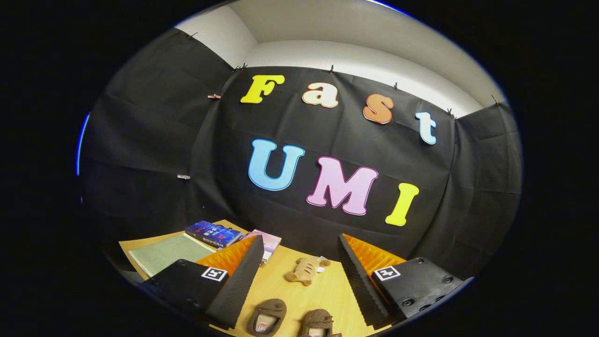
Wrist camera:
- what is distance of the tan plush toy to the camera
Give it in centimeters. Reply in plain English.
- From the viewpoint of this photo, the tan plush toy is 52 centimetres away.
- Let me know the depth of point [261, 125]. Give it in centimeters. Reply in plain English.
- Measured from the camera, point [261, 125] is 98 centimetres away.
- Give a pixel on a dark blue book, and its distance along the optical axis in centimeters.
- [213, 232], 62 centimetres
- Find the wooden table. Give the pixel, then the depth in centimeters.
- [281, 286], 45 centimetres
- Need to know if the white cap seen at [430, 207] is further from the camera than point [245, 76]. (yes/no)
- I'd need a view that shows the white cap, and this one doesn't.
